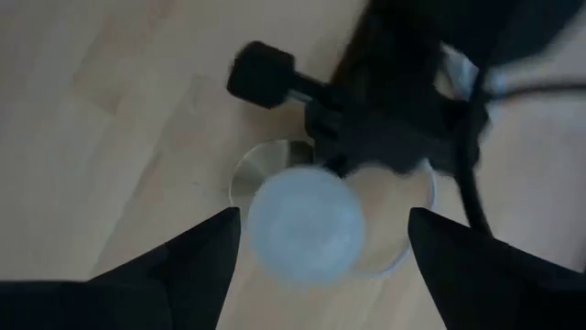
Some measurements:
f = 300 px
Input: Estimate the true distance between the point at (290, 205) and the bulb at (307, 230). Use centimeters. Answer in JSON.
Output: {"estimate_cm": 1.4}
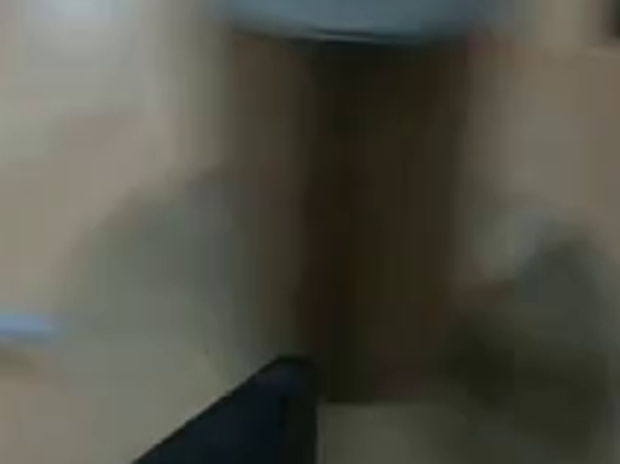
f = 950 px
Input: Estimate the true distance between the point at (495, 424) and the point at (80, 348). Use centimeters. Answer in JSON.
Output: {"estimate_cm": 7.3}
